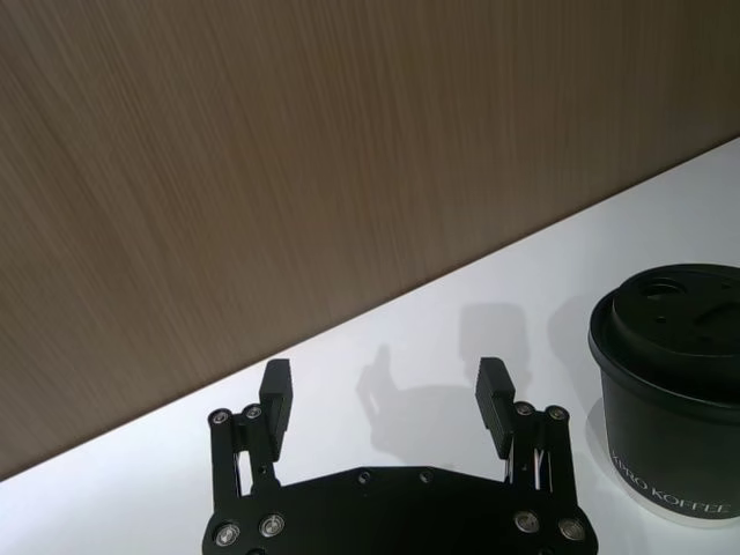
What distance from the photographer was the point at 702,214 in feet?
1.502

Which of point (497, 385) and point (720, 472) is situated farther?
point (720, 472)

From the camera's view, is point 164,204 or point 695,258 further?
point 695,258

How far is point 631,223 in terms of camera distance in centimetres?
47.0

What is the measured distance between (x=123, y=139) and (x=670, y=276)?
12.64 inches

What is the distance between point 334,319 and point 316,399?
9.5 cm

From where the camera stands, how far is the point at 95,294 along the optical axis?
0.320 metres

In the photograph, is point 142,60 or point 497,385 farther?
point 142,60

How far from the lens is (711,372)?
165 millimetres

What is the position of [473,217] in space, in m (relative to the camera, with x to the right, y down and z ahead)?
(0.104, -0.062, 0.453)

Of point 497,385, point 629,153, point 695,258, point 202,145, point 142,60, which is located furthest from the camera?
point 629,153

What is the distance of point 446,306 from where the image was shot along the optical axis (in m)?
0.412

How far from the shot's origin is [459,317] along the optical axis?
39.7cm

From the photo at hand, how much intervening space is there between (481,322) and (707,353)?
0.219 m

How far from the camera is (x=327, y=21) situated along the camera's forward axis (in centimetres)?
31.9

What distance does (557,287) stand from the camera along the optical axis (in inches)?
15.90

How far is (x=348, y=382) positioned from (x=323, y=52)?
0.807ft

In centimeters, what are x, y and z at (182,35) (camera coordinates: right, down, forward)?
(-11.7, -15.4, 28.3)

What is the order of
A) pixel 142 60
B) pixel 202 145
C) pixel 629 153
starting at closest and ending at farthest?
pixel 142 60, pixel 202 145, pixel 629 153

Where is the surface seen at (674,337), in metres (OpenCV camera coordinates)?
(0.121, 0.023, 0.178)

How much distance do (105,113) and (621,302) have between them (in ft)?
1.014

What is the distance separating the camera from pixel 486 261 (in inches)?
18.22

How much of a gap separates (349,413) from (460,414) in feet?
0.260
